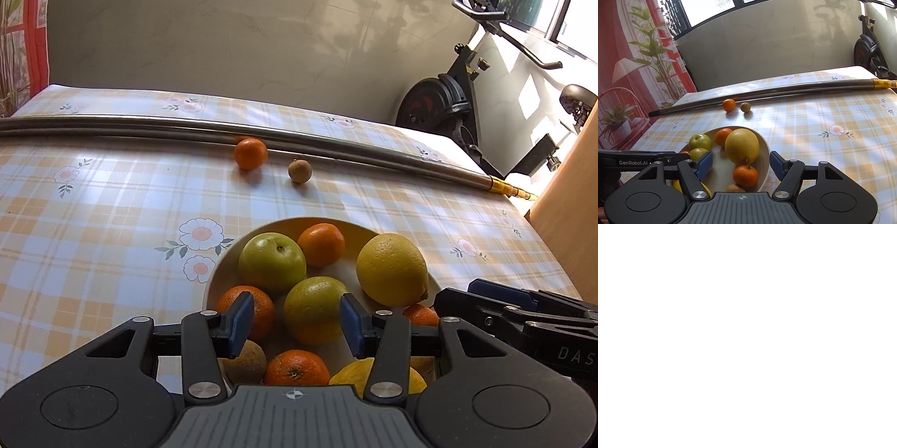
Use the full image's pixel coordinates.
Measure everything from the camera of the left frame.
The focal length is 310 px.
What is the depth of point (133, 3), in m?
1.124
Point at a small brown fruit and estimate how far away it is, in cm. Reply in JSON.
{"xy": [300, 170], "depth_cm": 35.0}
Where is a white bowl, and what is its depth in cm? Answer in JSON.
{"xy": [218, 270], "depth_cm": 21.2}
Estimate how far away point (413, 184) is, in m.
0.439
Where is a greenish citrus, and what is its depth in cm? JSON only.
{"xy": [316, 310], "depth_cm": 18.0}
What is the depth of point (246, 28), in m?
1.335
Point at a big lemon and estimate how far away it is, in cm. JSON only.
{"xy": [391, 270], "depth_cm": 22.5}
